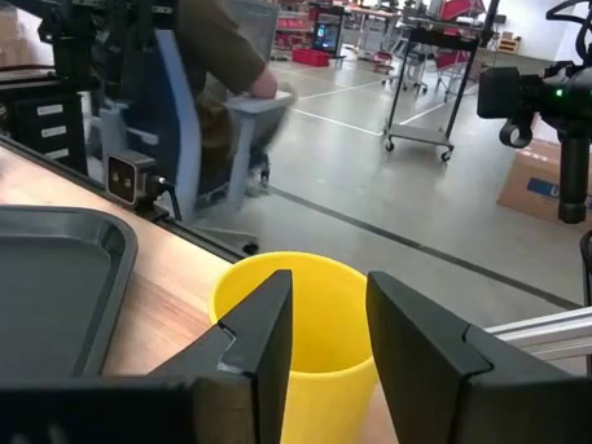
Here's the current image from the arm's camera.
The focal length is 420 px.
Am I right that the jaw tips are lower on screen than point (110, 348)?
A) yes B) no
B
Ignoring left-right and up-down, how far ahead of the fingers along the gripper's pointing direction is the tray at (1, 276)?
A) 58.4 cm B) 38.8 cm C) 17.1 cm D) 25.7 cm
C
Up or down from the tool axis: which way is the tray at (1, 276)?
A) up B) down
B
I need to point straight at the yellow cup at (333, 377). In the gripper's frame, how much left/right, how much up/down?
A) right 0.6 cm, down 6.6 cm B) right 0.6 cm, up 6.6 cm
A
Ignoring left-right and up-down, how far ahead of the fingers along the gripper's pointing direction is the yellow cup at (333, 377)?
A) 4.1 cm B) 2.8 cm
A
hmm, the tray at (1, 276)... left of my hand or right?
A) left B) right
A
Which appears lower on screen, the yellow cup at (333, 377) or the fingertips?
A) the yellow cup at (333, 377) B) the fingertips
A
